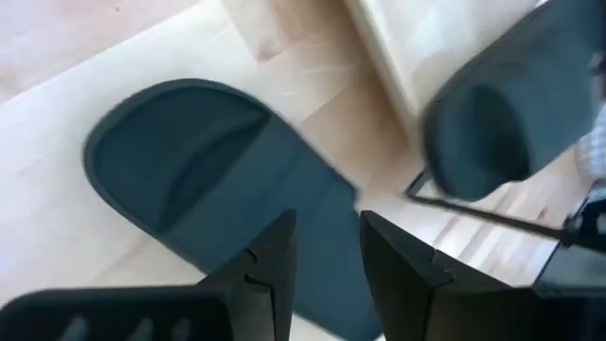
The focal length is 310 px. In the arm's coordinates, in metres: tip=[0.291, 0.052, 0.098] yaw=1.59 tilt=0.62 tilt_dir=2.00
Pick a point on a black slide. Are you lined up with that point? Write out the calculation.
Black slide: at (201, 165)
Where the gripper would land if lowered straight down: (245, 193)
Offset right in the image: about -0.023 m
Offset up in the image: about 0.017 m
Image right, in the arm's axes = (cos(yaw), sin(yaw)) = (cos(1.59), sin(1.59)) = (-0.019, 1.000)
Image up, in the arm's axes = (-sin(yaw), cos(yaw)) = (-1.000, -0.019)
Move = offset right * image right + offset up * image up = -0.023 * (-0.019, 1.000) + 0.017 * (-1.000, -0.019) = (-0.017, -0.023) m
Goal = tip + move = (0.291, 0.052) + (-0.017, -0.023) = (0.274, 0.029) m
Length of the move = sqrt((-0.017)^2 + (-0.023)^2) = 0.029 m
Lined up (within 0.02 m)? 0.029 >= 0.02, so no
